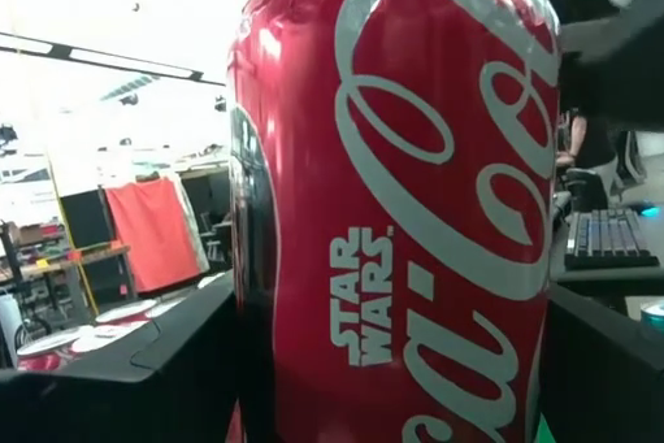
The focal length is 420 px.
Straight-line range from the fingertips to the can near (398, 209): 4.5 cm.
